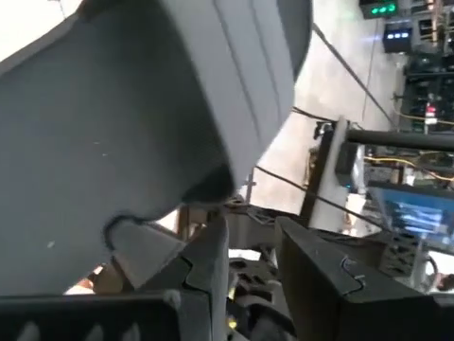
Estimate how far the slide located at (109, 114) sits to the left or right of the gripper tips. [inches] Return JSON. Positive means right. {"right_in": -2}
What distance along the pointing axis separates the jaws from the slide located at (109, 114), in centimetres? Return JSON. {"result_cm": 2}
